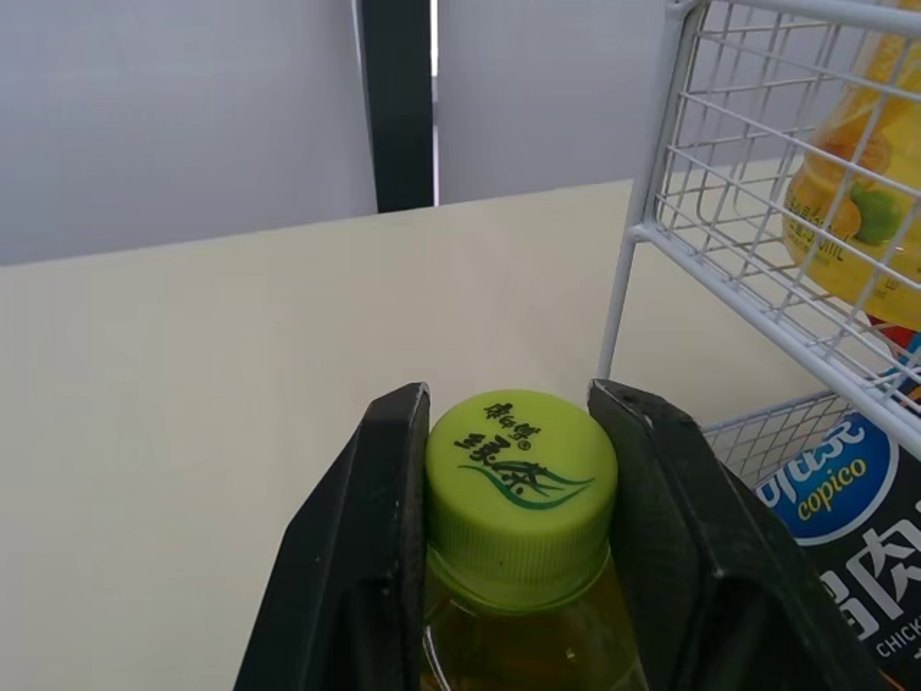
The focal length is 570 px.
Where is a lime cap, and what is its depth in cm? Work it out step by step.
Location: (520, 461)
Edge pixels: (521, 390), (521, 611)
Size in pixels = 611 − 390 = 221 px
True size ≈ 3.3 cm
Distance from the camera = focal length × true size / size in pixels = 570 × 3.3 / 221 = 8.5 cm
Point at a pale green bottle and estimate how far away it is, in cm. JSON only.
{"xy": [525, 615], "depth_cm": 8.0}
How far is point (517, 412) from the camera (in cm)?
9.1
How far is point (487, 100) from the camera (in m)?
0.626
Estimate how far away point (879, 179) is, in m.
0.112
